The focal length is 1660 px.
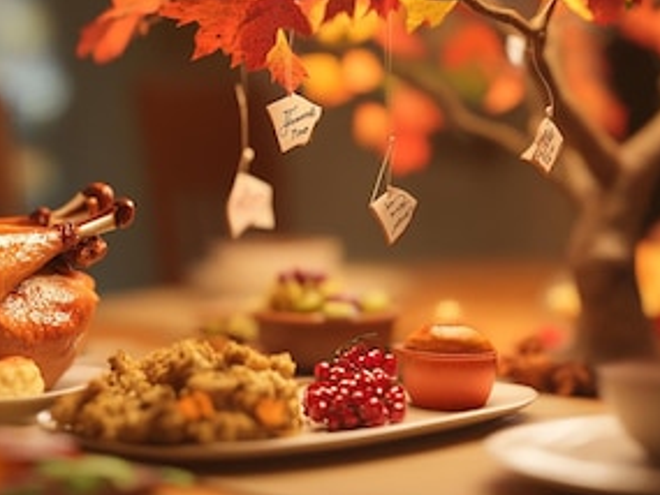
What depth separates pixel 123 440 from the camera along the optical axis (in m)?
1.08

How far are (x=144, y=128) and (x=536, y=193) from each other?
254 centimetres

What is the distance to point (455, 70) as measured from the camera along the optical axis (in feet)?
6.73

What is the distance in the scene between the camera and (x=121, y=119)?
14.7ft

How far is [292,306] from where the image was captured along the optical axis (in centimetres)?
154

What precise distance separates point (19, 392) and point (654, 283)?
0.97 m

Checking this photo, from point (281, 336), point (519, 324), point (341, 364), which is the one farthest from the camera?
point (519, 324)

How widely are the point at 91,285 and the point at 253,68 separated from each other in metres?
0.22

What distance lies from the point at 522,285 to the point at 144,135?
81 centimetres

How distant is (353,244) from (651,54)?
1021 millimetres

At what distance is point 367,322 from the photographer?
4.96ft

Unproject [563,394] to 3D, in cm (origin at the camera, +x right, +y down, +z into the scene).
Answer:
(20, 13, 142)

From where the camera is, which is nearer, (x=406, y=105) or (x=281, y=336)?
(x=281, y=336)

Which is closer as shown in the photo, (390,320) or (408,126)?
(390,320)

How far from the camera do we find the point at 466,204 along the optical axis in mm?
5108

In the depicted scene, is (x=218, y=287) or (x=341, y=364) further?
(x=218, y=287)

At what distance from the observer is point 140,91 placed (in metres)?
2.87

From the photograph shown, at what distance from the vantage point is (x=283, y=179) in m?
3.00

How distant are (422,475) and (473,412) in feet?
0.49

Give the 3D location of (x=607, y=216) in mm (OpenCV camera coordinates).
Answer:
(256, -29, 1536)

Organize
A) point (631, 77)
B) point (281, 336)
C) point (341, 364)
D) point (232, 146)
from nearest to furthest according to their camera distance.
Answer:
point (341, 364) → point (281, 336) → point (232, 146) → point (631, 77)

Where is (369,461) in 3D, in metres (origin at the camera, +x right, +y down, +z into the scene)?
(0.03, 0.14, 1.10)

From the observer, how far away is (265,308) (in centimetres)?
158
